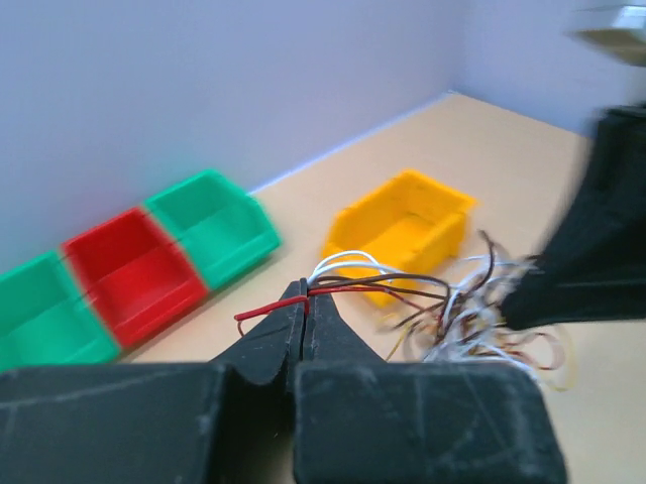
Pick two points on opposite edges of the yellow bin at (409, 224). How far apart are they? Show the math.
Real size ~ 15.1 cm
Edge pixels: (348, 206), (459, 243)
Size in the image = sqrt((459 - 348)**2 + (243 - 206)**2) = 117 px
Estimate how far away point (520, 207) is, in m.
0.587
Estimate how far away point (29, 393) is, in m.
0.032
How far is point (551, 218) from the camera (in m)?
0.563
